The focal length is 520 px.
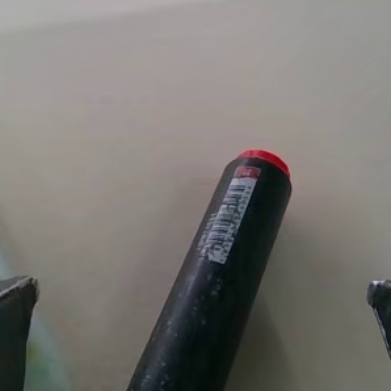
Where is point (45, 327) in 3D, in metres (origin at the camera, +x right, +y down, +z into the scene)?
(-0.034, 0.030, 0.115)

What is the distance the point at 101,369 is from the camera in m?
0.112

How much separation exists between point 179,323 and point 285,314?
0.032m

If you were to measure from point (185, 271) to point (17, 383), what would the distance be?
45mm

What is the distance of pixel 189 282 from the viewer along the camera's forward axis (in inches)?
4.46

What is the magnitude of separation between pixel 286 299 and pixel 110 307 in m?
0.044

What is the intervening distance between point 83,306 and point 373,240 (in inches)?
3.11

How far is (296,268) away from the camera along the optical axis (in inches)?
5.31

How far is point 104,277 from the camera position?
0.410 feet

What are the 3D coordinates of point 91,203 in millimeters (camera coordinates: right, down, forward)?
(-28, 2, 137)

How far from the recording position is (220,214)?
0.124 metres

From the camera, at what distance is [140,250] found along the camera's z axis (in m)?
0.131

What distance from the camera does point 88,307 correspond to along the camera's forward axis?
0.393ft

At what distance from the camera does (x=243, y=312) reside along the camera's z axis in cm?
11.2

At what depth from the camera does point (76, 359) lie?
0.367 feet

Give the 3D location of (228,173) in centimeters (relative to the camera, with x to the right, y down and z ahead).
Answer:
(0.8, -0.5, 13.4)

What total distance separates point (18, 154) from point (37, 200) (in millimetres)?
16
